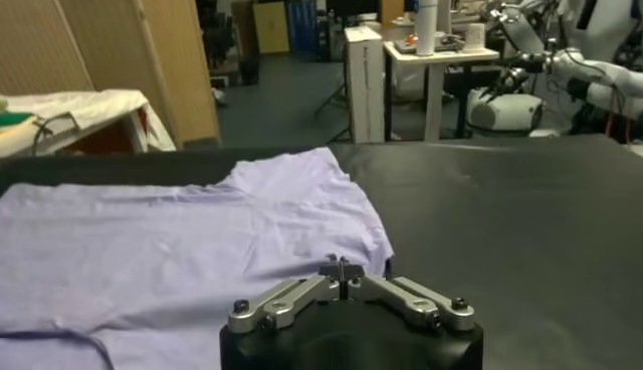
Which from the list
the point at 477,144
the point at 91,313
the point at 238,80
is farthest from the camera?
the point at 238,80

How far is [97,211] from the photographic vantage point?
43.5 cm

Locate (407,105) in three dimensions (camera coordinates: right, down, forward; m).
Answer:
(0.846, -0.864, 3.341)

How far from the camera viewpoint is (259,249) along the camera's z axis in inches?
13.55

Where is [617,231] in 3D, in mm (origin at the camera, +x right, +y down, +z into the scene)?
(293, 41, 326)

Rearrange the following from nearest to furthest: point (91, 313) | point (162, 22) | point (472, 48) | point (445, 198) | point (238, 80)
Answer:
point (91, 313)
point (445, 198)
point (472, 48)
point (162, 22)
point (238, 80)

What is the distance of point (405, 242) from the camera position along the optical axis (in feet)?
1.113

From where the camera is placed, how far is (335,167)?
19.30 inches

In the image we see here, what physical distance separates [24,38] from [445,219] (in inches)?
101.30

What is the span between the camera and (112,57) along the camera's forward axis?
2021mm

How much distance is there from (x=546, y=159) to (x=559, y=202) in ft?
0.385

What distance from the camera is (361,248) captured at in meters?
0.325

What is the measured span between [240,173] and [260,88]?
4.406 meters

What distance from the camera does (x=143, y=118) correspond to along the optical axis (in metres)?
1.207

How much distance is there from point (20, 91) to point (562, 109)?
4.027 meters

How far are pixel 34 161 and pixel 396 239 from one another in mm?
691

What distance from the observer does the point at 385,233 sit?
0.338 metres

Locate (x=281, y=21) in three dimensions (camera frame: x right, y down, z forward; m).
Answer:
(-0.944, -3.799, 7.406)

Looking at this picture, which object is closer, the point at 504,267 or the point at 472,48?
the point at 504,267

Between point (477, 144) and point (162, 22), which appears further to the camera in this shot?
point (162, 22)

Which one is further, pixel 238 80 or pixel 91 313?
pixel 238 80

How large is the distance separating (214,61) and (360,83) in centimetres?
490.4

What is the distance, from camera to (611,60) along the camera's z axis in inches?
56.42
